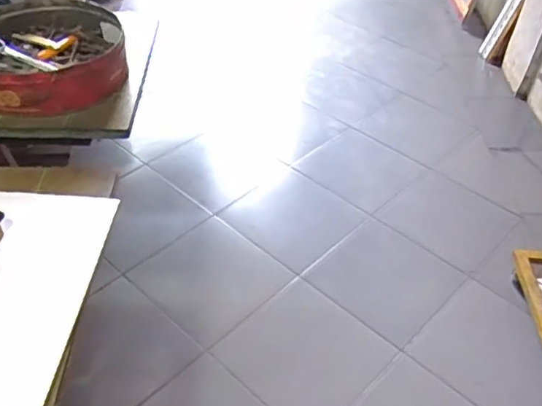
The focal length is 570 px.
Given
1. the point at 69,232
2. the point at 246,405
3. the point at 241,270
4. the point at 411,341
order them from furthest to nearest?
the point at 241,270, the point at 411,341, the point at 246,405, the point at 69,232

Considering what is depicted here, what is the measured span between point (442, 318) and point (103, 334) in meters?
1.013

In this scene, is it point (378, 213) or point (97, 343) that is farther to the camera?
point (378, 213)

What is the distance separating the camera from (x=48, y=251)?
688 mm

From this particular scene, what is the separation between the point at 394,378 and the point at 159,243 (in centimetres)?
85.6

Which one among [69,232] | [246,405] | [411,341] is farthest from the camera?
[411,341]

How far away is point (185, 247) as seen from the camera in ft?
6.313

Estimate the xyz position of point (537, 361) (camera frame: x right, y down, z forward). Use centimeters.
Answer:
(76.2, 45.5, 164.2)

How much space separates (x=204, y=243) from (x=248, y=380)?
54.1 centimetres

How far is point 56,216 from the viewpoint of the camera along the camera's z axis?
28.56 inches

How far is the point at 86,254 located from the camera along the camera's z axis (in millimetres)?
680

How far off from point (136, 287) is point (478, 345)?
1.047 meters

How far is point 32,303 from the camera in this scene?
2.085 feet

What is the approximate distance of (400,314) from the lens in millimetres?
1754

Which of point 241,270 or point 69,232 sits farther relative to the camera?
point 241,270

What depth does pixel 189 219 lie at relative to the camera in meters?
2.032

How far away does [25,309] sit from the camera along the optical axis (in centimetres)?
62.9

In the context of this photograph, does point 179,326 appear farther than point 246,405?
Yes

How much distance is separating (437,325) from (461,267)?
25.7 cm

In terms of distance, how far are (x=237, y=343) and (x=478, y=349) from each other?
707mm

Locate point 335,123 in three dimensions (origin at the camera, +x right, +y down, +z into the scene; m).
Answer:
(0.286, -0.354, 2.559)

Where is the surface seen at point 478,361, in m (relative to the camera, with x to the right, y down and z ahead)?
(0.593, 0.456, 1.643)

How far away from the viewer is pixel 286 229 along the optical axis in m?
1.989
